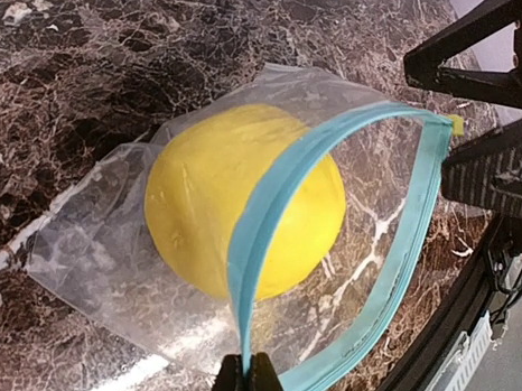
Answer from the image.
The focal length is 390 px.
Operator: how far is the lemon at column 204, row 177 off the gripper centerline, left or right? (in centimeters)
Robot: Left: 1.3 centimeters
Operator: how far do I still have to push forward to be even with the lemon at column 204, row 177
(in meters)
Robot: 0.047 meters
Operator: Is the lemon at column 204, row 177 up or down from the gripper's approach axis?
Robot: Up
